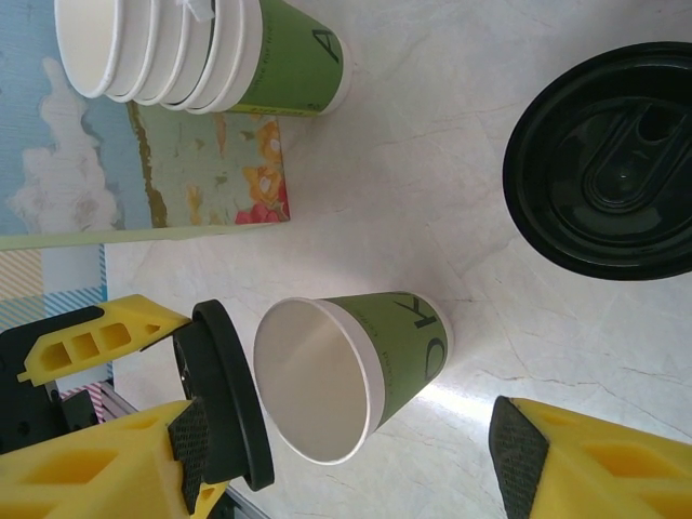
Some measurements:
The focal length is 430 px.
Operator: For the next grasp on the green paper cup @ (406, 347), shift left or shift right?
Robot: right
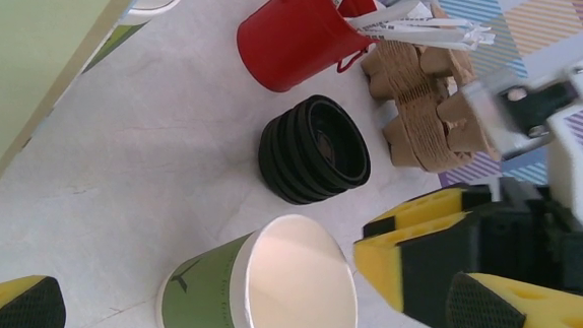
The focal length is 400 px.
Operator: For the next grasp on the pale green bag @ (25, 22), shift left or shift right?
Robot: left
